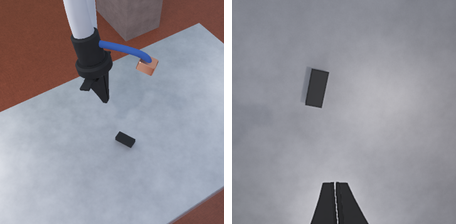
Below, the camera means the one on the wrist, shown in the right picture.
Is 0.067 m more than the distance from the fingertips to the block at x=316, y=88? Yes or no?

No.

